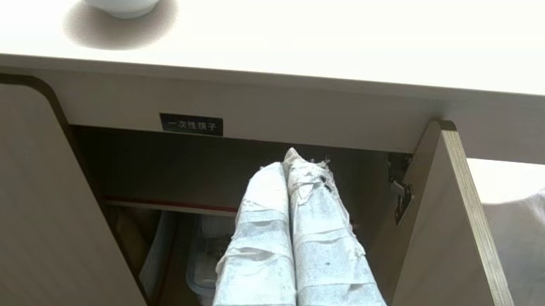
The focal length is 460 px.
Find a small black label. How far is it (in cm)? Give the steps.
Pixel: (186, 124)
Edges: (161, 121), (223, 127)
Apparent size = sqrt((223 - 161)**2 + (127 - 121)**2) = 62 px
Actual size ~ 6.9 cm
Depth = focal length * actual size / apparent size = 460 * 6.9 / 62 = 51.2 cm
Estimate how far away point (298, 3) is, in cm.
48.9
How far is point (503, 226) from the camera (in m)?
0.74
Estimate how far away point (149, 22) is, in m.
0.46
